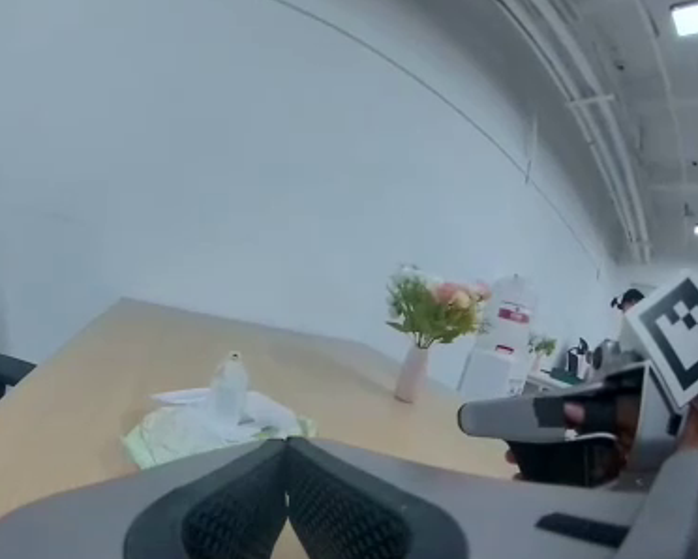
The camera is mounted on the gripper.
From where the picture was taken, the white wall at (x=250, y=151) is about 37.3 in away.
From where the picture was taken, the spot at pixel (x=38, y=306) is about 22.7 in away.
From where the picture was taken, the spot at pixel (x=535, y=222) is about 84.7 in away.
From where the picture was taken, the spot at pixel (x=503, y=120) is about 72.9 in away.
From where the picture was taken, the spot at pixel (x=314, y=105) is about 42.2 in away.
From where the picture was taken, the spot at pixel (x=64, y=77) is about 21.8 in away.
